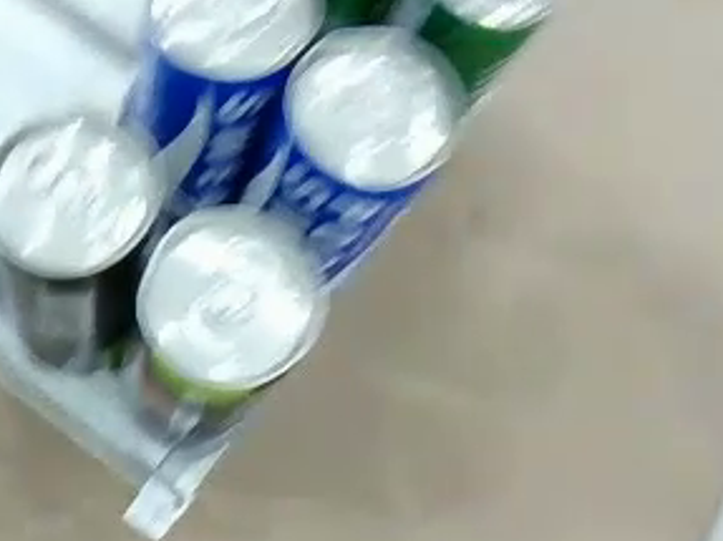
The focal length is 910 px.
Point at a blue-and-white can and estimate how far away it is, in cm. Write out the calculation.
Position in the image: (366, 132)
Endpoints: (291, 84), (415, 194)
Size in pixels = sqrt((415 - 291)^2 + (194 - 84)^2) = 166 px
Real size ≈ 4.8 cm
Distance from the camera = focal length * real size / size in pixels = 910 * 4.8 / 166 = 26.3 cm
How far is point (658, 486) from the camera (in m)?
0.407
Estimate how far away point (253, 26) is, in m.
0.256
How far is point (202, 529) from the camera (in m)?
0.366
